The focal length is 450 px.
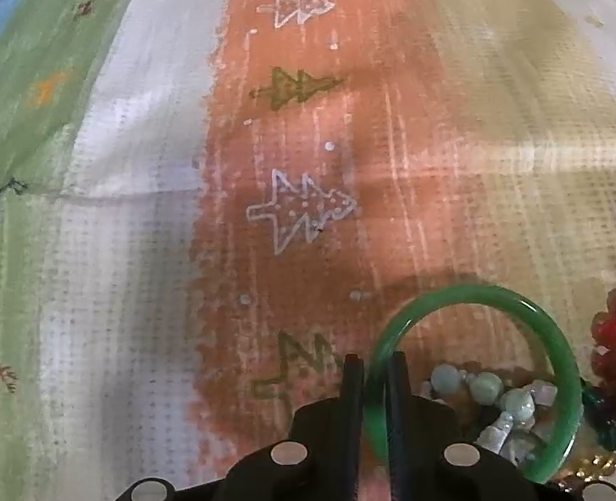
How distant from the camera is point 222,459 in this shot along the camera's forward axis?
5.16 inches

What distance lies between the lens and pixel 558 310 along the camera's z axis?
14.9 cm

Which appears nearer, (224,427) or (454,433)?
(454,433)

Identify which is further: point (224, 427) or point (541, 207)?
point (541, 207)

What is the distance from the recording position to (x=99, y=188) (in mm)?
178

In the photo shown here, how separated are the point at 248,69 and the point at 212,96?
0.93 inches

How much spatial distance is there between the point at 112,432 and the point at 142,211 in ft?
0.28

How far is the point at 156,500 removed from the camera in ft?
0.21

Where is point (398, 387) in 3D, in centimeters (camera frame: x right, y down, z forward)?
(2.0, 3.2, 9.9)

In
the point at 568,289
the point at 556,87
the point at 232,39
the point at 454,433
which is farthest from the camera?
the point at 232,39

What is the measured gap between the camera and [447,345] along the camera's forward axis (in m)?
0.15

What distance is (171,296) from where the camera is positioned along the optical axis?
158 mm

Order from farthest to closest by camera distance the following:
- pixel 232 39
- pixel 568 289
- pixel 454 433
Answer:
pixel 232 39 > pixel 568 289 > pixel 454 433

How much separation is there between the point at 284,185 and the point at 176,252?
5.0 cm

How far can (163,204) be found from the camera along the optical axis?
174 millimetres

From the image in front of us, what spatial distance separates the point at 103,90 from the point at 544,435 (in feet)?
0.81

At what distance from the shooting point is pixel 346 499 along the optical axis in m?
0.07

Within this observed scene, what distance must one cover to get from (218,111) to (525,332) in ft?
0.52

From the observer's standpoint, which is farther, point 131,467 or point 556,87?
point 556,87

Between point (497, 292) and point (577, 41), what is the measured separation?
184 mm

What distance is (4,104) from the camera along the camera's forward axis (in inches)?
8.31

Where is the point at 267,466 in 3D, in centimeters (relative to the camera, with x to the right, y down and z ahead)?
(-0.8, 3.9, 7.5)

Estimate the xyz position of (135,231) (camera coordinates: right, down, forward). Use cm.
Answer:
(-6.9, -0.7, 16.9)
